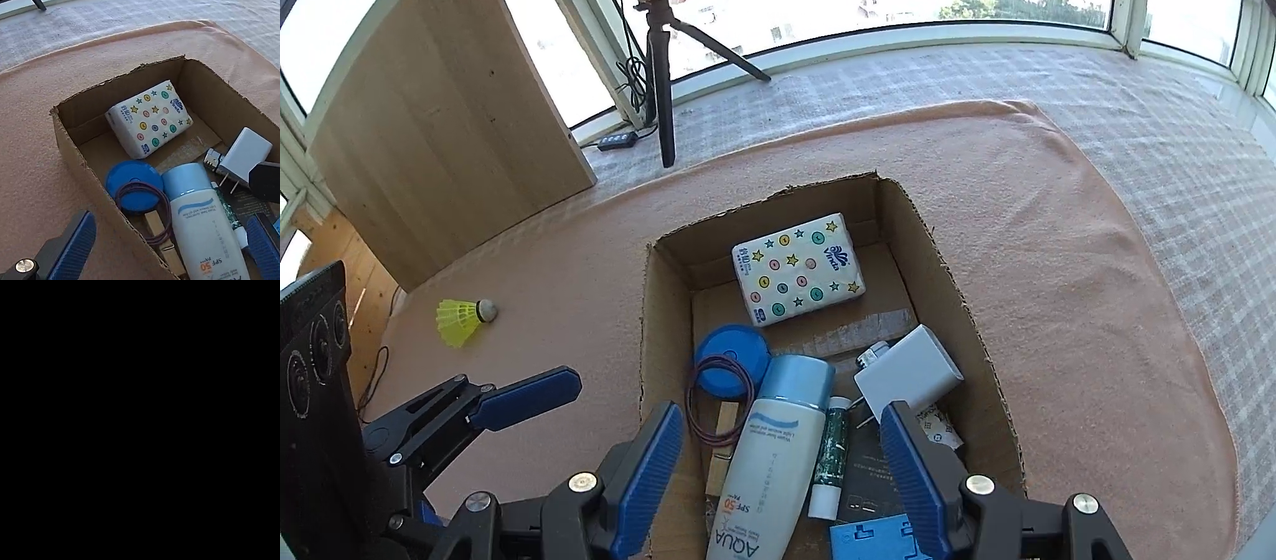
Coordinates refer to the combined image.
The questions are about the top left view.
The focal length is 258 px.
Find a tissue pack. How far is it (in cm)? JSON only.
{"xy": [149, 123], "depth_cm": 24.0}
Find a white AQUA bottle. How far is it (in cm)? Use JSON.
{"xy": [208, 244], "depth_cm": 20.2}
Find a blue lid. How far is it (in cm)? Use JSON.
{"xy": [129, 184], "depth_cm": 22.7}
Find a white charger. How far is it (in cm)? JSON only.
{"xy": [243, 152], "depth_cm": 24.8}
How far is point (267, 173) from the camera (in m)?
0.137
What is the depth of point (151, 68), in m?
0.256
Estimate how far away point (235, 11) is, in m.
0.615
